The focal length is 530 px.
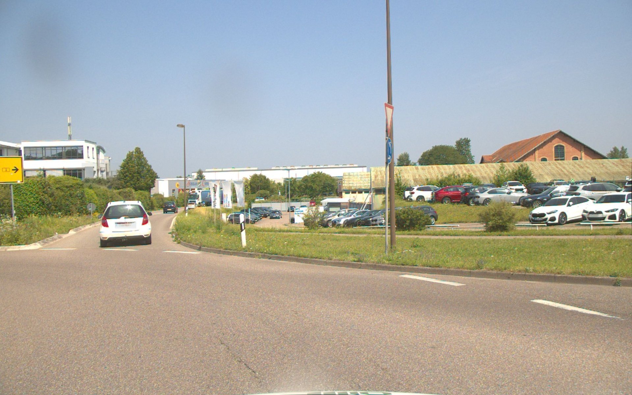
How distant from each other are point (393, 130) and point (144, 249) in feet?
30.1

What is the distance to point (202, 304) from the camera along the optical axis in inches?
311

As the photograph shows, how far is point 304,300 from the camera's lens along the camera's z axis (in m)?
8.06

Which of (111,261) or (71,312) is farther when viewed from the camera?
(111,261)

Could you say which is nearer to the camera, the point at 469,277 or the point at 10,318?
the point at 10,318

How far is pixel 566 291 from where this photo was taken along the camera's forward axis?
27.6 feet

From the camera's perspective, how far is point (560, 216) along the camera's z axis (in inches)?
1126

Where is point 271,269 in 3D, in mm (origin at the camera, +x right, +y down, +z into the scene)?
(-1109, 1604, 11940)

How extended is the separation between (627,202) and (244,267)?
22857mm

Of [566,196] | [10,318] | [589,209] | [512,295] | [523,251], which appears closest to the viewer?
[10,318]

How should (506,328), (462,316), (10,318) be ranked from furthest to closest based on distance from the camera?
(10,318) → (462,316) → (506,328)

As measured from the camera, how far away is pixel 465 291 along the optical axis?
8.46 meters

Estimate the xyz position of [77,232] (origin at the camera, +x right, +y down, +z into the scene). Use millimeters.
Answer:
(-12921, 1927, 28145)

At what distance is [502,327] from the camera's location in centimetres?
626

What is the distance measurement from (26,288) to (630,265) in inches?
456

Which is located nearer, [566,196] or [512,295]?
[512,295]

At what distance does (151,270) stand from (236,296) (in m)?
4.15

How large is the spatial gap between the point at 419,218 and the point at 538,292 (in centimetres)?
1904

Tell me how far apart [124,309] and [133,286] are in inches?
87.1

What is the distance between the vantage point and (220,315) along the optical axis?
23.6 ft

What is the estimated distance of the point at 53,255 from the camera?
661 inches

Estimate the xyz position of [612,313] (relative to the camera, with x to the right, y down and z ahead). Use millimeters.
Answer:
(3785, 1474, 6905)

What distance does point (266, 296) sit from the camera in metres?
8.52
